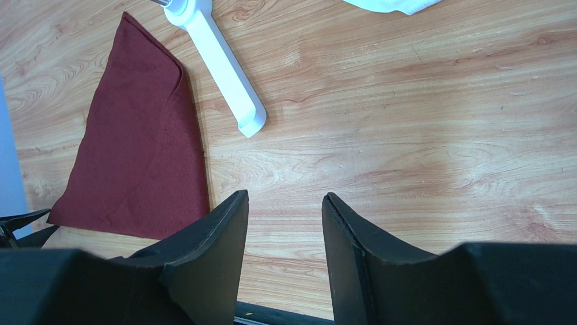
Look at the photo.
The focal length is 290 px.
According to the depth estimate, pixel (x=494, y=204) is 23.9 centimetres from the camera.
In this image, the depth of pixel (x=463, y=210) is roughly 25.0 centimetres.
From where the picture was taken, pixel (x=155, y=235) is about 45.9 centimetres away.
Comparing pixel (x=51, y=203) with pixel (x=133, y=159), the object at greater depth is pixel (x=51, y=203).
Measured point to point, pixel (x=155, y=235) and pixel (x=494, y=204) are 44.7 centimetres apart.
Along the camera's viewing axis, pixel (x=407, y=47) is 25.5 centimetres out.
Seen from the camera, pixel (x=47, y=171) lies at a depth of 61.9 centimetres.
